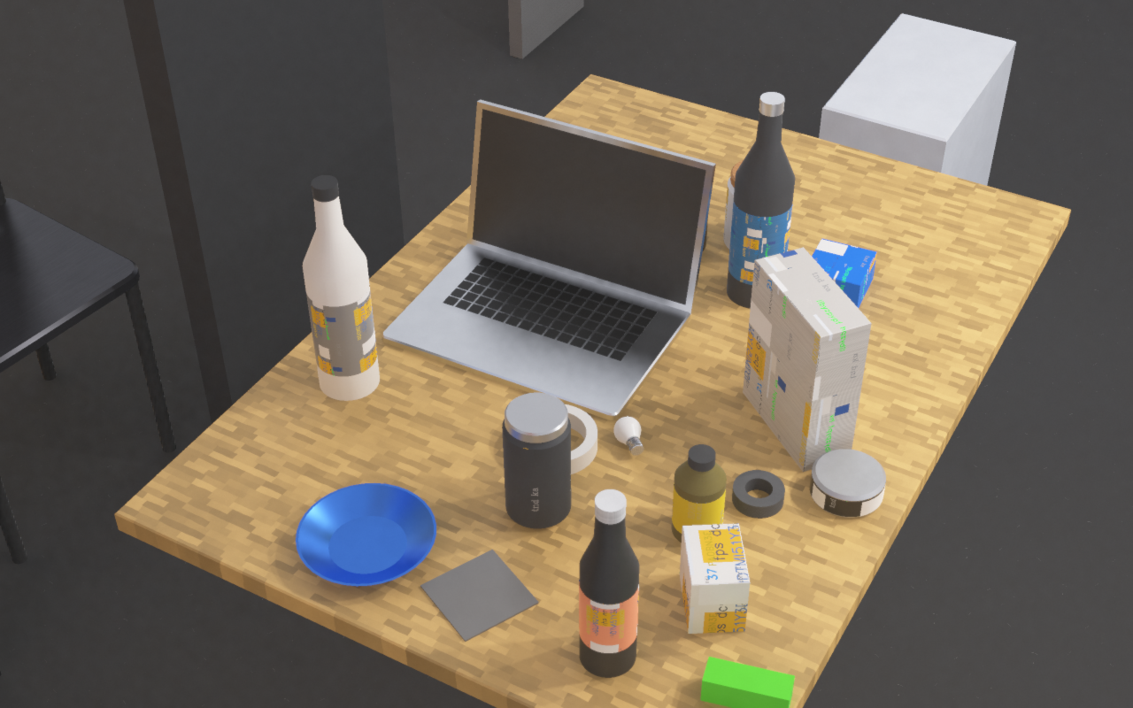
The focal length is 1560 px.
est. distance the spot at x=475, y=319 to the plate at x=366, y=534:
0.39 meters
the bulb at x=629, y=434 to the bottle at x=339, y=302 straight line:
0.38 meters
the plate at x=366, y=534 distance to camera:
1.76 meters
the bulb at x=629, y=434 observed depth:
1.85 meters
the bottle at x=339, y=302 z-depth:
1.84 meters
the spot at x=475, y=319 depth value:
2.04 meters
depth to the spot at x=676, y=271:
2.04 meters
